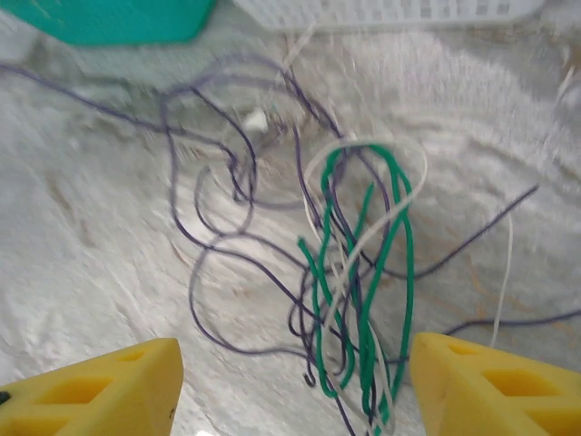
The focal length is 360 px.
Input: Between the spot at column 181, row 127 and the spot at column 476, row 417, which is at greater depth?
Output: The spot at column 181, row 127.
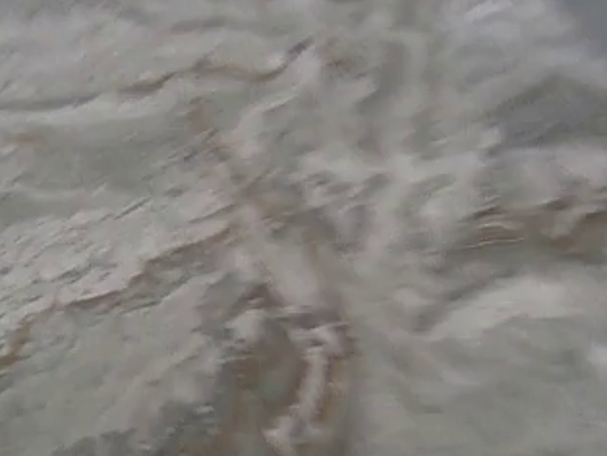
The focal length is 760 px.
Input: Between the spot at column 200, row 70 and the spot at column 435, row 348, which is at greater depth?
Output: The spot at column 200, row 70.
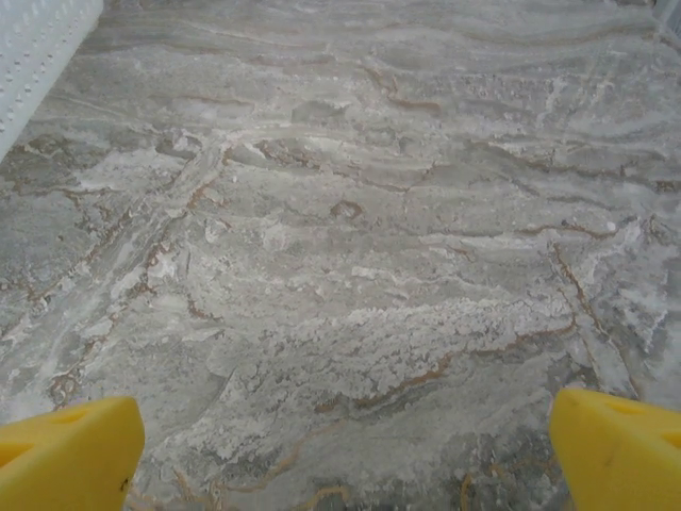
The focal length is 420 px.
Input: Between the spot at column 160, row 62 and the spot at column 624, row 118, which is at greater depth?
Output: The spot at column 160, row 62.
